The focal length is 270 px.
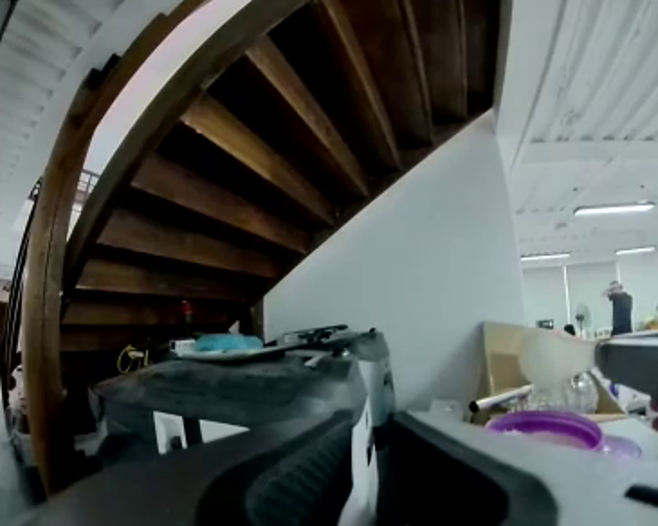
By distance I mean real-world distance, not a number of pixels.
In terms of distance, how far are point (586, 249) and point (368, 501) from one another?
6.168 meters

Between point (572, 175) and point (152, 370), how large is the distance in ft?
12.140

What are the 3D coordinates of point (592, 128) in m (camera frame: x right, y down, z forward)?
(2.173, -1.207, 1.547)

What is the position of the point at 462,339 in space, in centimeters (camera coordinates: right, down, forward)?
(77.6, 45.2, 143.2)

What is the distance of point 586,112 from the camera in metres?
1.397

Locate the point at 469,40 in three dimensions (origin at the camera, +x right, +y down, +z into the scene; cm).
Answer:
(68.1, -118.2, 107.7)

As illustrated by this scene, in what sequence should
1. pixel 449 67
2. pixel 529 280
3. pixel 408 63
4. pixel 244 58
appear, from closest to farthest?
1. pixel 244 58
2. pixel 408 63
3. pixel 449 67
4. pixel 529 280

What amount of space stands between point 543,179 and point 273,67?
3.069 m

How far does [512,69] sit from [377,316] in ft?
5.224

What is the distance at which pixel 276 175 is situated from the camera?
1.186 metres

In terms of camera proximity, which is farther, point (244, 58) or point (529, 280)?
point (529, 280)

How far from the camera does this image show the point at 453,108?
1425mm

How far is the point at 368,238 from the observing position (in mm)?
1709

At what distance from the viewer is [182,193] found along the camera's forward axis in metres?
0.995

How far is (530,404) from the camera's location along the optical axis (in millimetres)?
784

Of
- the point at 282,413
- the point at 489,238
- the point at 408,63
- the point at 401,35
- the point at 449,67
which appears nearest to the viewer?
the point at 282,413

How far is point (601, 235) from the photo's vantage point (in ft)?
12.305

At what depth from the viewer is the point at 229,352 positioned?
706 millimetres

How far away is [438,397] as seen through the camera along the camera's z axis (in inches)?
55.54

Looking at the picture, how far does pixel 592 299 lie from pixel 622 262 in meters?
1.165

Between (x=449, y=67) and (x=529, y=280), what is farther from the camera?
(x=529, y=280)

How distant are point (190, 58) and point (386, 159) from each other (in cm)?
111.1

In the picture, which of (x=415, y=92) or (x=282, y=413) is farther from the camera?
(x=415, y=92)
